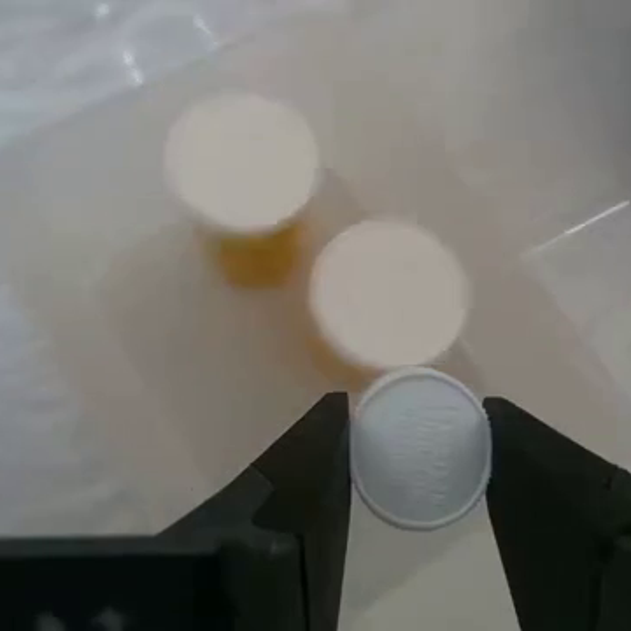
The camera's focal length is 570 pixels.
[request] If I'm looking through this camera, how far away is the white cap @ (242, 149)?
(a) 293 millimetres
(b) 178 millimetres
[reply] (b)
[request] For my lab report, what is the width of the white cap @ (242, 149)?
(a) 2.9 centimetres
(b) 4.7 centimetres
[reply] (b)
